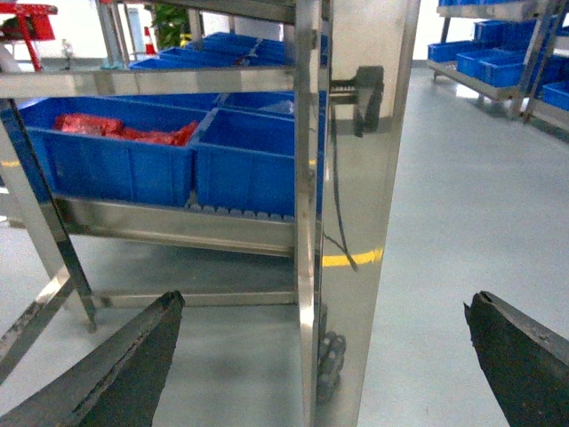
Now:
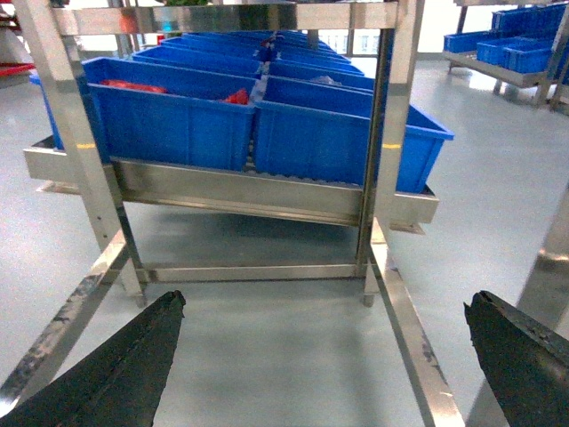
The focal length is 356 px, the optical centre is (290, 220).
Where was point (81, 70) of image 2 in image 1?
[13, 123]
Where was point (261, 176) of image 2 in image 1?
[201, 211]
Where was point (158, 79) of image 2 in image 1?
[114, 111]
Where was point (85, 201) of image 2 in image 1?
[31, 235]
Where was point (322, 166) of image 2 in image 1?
[261, 201]
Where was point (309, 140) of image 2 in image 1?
[246, 177]
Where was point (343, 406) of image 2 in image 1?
out of view
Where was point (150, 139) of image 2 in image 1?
[95, 177]
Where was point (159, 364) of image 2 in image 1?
on the gripper
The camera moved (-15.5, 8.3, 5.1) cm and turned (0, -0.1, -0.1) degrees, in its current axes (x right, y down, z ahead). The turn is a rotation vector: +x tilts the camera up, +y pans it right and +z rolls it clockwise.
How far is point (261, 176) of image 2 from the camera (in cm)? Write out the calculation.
Same point in image 1: (201, 211)
Lens distortion: small
Corrected for the turn = (201, 211) rotated by (0, 0.1, 0.1) degrees = (202, 211)
Disparity in x = 202 - 261 = -59 px
Pixels from centre = 202 - 290 = -88 px
Depth = (focal length * move right - pixels from centre * move ahead) / disparity = (356 * (-15.5) - (-88) * 5.1) / (-59) = (-5518 - (-448.8)) / (-59) = -5069.2 / (-59) = 85.9 cm
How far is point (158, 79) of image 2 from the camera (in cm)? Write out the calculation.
Same point in image 1: (114, 111)
Lens distortion: small
Corrected for the turn = (114, 111) rotated by (0, 0.1, 0.1) degrees = (115, 111)
Disparity in x = 115 - 158 = -43 px
Pixels from centre = 115 - 290 = -175 px
Depth = (focal length * move right - pixels from centre * move ahead) / disparity = (356 * (-15.5) - (-175) * 5.1) / (-43) = (-5518 - (-892.5)) / (-43) = -4625.5 / (-43) = 107.6 cm
